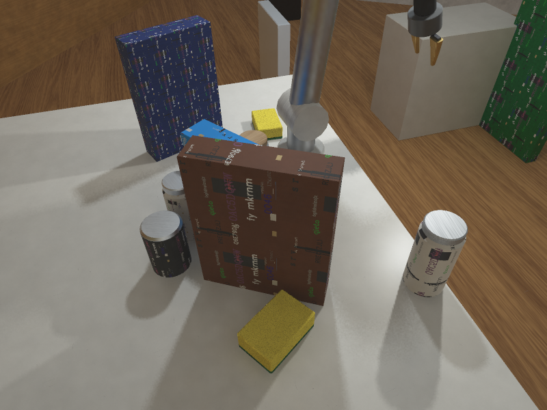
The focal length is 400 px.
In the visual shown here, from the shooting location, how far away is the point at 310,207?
55.4cm

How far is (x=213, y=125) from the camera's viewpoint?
76.4cm

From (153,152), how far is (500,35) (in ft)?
5.839

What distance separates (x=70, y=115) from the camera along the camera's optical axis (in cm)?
118.3

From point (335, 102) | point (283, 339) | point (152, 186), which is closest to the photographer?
point (283, 339)

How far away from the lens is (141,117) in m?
0.947

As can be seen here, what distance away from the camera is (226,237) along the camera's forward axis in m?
0.647

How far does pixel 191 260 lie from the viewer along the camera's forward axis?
30.55 inches

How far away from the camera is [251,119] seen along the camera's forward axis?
113.5cm

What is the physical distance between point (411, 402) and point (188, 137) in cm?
56.5

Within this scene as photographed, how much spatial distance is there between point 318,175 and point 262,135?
405 mm

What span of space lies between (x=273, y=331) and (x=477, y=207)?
149.9 centimetres

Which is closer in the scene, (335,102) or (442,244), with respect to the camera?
(442,244)

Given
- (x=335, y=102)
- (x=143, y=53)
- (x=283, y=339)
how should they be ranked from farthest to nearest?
(x=335, y=102)
(x=143, y=53)
(x=283, y=339)

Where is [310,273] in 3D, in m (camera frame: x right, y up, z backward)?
(0.059, -0.111, -0.654)

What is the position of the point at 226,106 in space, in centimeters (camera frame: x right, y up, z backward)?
(-14.0, 29.5, -121.0)

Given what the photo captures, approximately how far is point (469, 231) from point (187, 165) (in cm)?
148.6

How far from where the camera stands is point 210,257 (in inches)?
27.45

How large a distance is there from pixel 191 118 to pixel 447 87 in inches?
60.57

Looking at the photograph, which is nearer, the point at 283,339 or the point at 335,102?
the point at 283,339

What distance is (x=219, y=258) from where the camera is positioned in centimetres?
69.2

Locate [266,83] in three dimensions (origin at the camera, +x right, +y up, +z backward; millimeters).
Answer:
(-23, 396, -1314)
